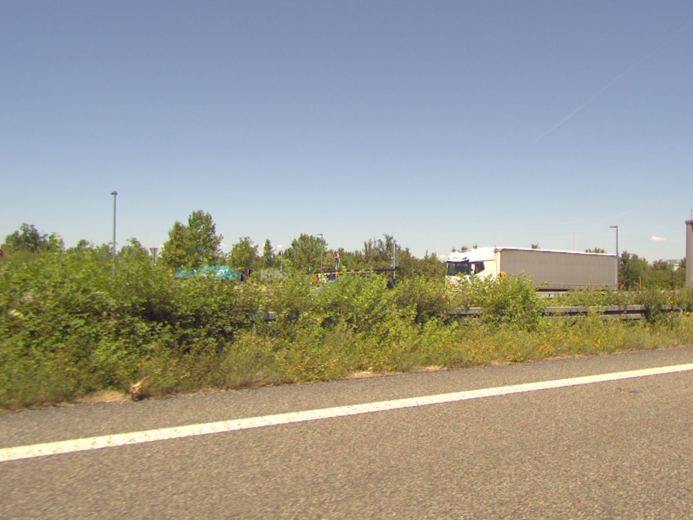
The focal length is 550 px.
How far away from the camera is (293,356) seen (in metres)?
7.25

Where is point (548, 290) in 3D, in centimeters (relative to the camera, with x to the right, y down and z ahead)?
(457, 65, 1240)

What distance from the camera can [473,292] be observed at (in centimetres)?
1038

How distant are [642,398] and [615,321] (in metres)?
6.35

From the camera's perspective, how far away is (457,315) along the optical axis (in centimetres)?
990

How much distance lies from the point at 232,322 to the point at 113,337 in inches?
61.8

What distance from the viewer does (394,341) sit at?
26.4 ft

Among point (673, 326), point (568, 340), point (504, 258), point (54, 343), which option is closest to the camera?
point (54, 343)

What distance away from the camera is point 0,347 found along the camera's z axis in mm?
5987

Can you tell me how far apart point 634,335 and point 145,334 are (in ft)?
29.2

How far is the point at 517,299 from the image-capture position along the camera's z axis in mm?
10595

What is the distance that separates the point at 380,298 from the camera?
28.6 ft

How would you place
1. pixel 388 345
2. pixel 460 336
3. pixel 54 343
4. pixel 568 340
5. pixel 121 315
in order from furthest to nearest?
pixel 568 340
pixel 460 336
pixel 388 345
pixel 121 315
pixel 54 343

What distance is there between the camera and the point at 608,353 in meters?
9.38

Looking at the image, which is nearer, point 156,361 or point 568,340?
point 156,361

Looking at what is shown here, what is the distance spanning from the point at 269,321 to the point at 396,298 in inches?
98.1

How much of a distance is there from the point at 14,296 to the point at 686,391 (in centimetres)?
819

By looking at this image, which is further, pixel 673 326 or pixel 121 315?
pixel 673 326

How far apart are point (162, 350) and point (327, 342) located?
2216mm

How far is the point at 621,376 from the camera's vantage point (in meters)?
7.50

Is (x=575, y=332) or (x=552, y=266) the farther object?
(x=552, y=266)

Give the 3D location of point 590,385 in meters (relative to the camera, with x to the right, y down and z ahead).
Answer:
(3.10, 1.53, 6.94)

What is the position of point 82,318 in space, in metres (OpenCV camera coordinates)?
(-3.16, 0.67, 6.73)
